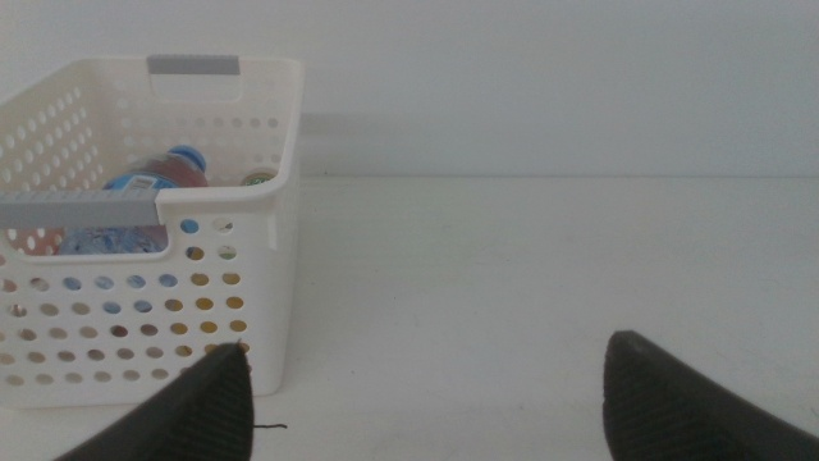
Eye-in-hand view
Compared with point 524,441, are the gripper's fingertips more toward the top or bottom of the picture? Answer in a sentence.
The gripper's fingertips are closer to the top edge than point 524,441.
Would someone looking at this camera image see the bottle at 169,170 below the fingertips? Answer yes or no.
No.
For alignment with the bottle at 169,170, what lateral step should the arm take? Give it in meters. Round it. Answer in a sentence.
The left/right gap between the gripper fingers and the bottle at 169,170 measures 0.16 m left.
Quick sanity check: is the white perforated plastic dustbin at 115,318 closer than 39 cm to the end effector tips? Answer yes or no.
yes
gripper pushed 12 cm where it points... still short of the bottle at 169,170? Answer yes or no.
yes
